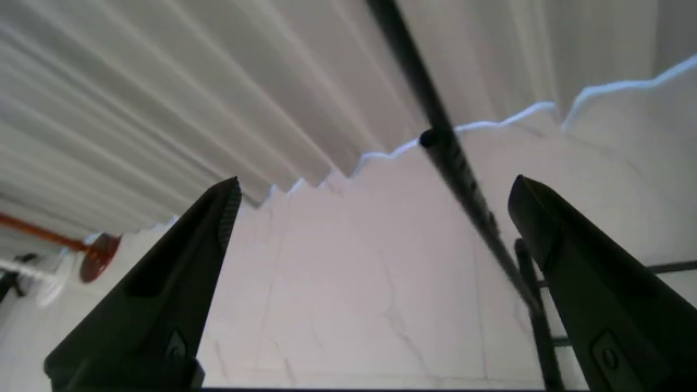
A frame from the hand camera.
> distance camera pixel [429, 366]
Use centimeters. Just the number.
98.7
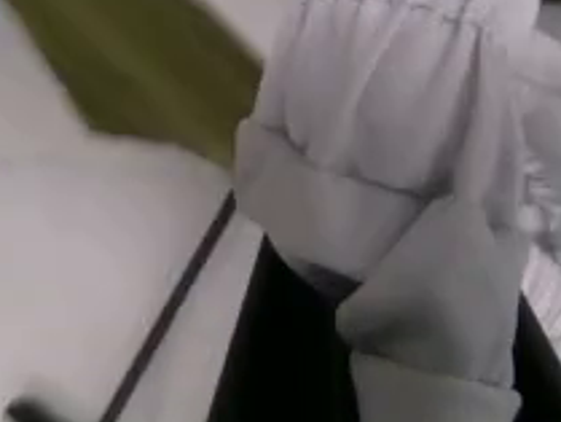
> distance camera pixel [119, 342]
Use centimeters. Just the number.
119.5
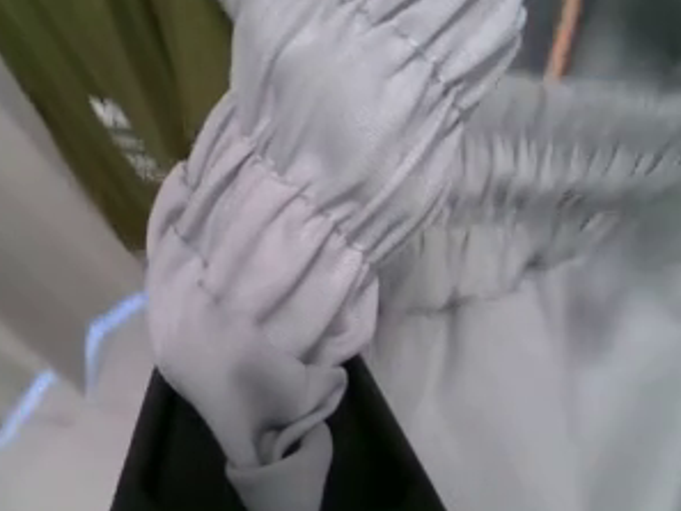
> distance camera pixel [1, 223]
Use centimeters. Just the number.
116.1
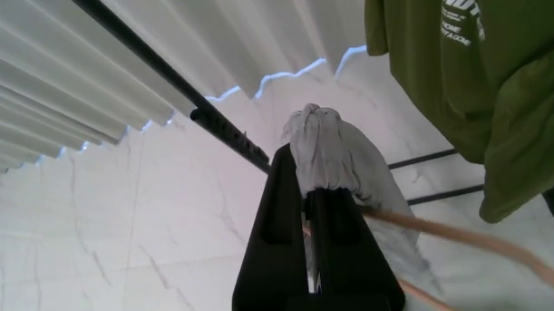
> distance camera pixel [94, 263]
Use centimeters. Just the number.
148.8
